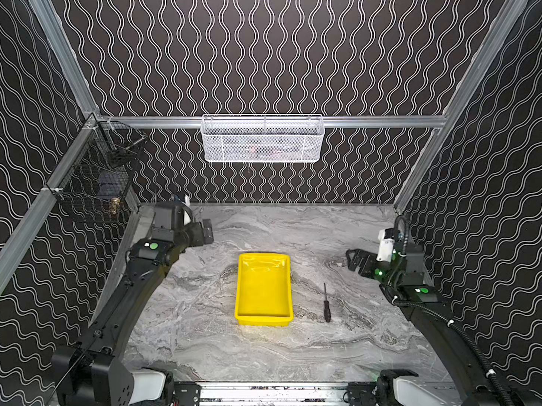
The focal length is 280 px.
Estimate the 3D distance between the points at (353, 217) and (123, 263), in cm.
94.8
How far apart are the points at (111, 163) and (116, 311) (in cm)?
65.1
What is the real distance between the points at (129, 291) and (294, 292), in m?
0.612
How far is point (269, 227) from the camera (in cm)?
115.3
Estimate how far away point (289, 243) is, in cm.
110.0
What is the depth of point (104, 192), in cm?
86.1
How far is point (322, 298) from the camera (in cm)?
95.6
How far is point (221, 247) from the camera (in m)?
1.090
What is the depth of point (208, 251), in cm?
107.7
